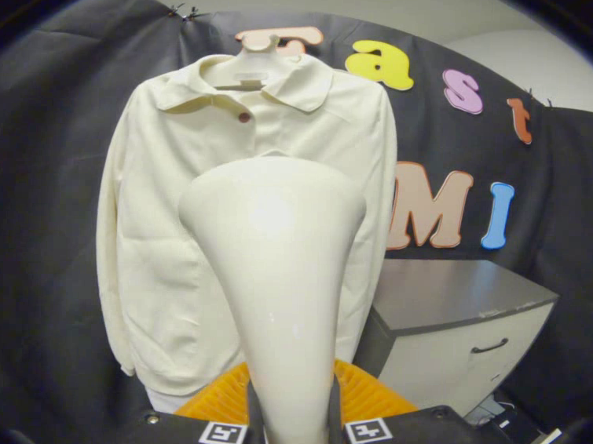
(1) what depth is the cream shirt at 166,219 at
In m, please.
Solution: Its depth is about 0.279 meters.
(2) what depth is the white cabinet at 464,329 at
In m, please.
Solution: Its depth is about 0.295 meters.
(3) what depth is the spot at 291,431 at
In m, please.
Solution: Its depth is about 0.075 meters.
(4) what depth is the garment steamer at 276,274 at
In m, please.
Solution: Its depth is about 0.100 meters.
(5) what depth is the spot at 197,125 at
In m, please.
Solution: Its depth is about 0.278 meters.
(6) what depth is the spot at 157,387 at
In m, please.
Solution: Its depth is about 0.278 meters.
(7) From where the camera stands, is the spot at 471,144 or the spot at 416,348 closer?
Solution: Looks like the spot at 416,348.
